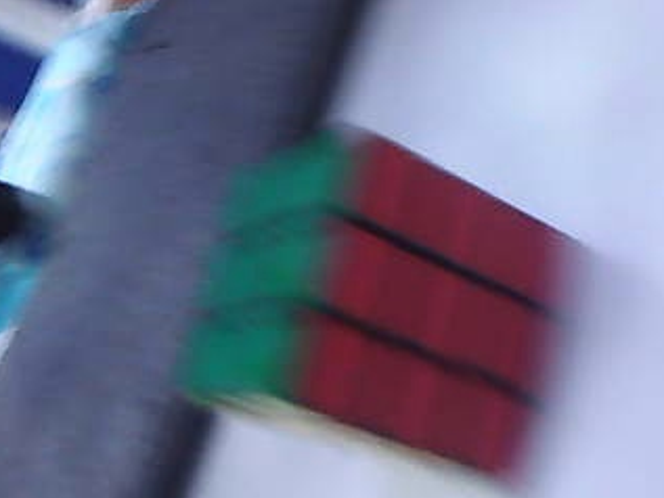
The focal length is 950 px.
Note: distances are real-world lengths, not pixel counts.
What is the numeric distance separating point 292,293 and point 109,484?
7.77 inches

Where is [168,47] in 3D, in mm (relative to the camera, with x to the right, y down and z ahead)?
(-87, -108, 511)

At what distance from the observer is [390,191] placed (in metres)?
0.188

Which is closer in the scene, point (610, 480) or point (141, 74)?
point (610, 480)

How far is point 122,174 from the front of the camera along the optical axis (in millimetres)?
505

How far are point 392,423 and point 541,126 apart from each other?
9.5cm

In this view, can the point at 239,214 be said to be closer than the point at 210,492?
Yes

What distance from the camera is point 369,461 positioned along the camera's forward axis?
254 mm

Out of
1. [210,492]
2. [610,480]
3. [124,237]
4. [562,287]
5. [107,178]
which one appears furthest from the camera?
[107,178]

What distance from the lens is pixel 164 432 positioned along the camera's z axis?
338 mm

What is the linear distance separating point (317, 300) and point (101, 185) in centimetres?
37.9

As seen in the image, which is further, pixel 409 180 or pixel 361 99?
pixel 361 99

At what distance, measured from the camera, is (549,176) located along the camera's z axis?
0.750 ft

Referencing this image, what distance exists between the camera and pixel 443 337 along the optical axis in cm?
18.9

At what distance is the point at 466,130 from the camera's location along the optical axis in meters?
0.269

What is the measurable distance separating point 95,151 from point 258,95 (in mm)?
238

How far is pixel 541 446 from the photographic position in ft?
0.656

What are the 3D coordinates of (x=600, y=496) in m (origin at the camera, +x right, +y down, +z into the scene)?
(0.052, 0.048, 0.182)

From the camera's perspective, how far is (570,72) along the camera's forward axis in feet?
0.775

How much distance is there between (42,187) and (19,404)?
153 mm

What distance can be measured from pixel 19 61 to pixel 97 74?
23.8cm

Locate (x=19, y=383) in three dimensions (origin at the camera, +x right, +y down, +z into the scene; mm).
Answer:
(-166, 72, 512)

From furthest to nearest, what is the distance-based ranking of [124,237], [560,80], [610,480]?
[124,237] → [560,80] → [610,480]
